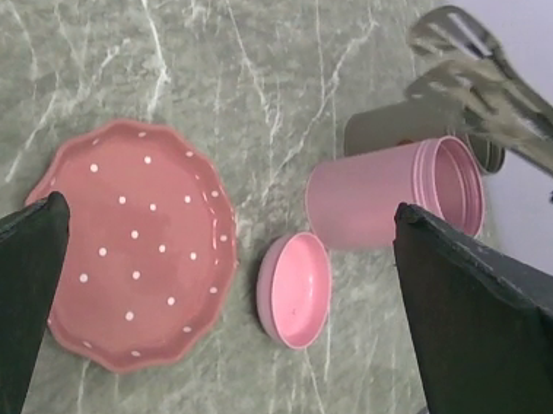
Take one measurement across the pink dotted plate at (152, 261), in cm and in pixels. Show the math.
Actual span: about 19.3 cm
Edge pixels: (114, 121), (158, 363)
Apparent span = sqrt((158 - 114)^2 + (363 - 121)^2) = 246 px
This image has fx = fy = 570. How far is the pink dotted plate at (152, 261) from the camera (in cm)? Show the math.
Distance from the camera = focal length * actual span / apparent span = 570 * 19.3 / 246 = 44.7 cm
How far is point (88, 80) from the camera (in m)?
0.47
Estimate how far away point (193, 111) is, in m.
0.54
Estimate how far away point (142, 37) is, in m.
0.52
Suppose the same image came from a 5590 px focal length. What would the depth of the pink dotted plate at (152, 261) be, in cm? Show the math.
Distance from the camera = focal length * actual span / apparent span = 5590 * 19.3 / 246 = 438.6 cm
